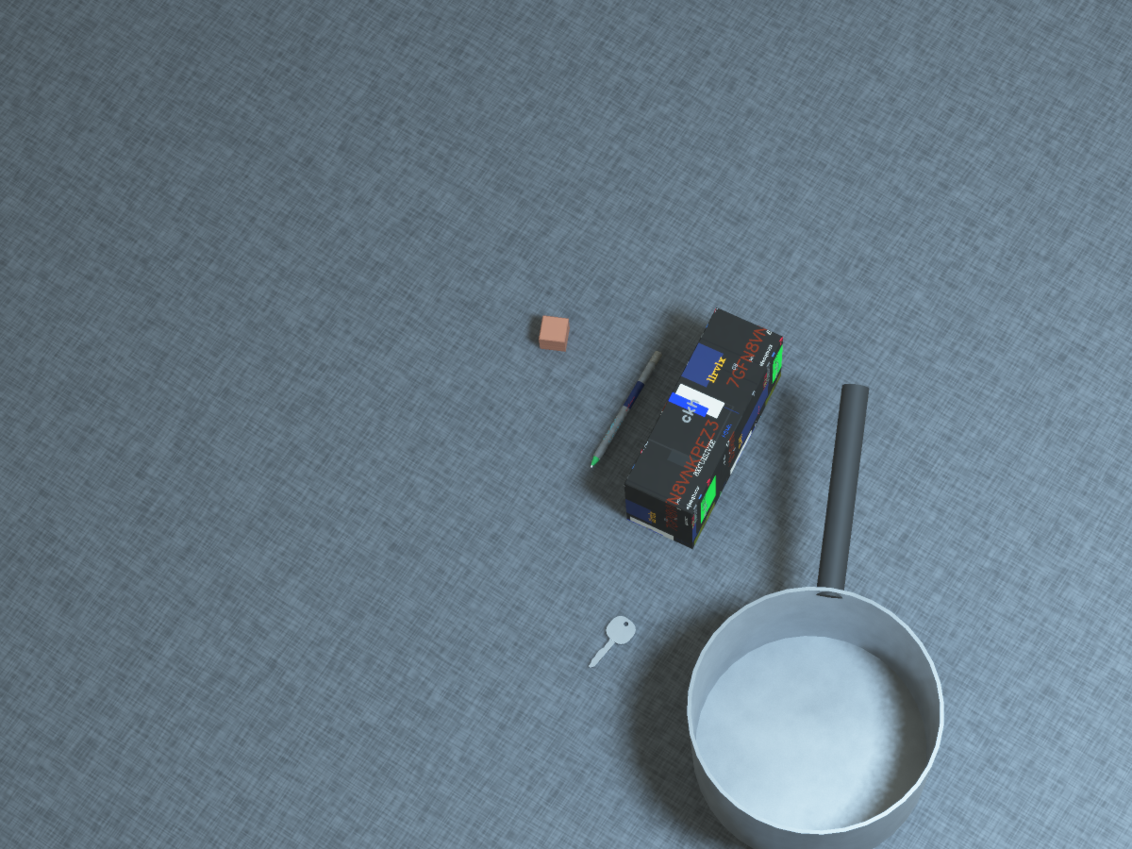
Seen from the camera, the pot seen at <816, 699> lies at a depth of two hundred forty centimetres.
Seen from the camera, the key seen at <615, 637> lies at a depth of two hundred forty-two centimetres.
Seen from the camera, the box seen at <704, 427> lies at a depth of two hundred forty centimetres.
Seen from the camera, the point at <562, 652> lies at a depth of two hundred forty-two centimetres.
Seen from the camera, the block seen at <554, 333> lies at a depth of two hundred fifty-one centimetres.
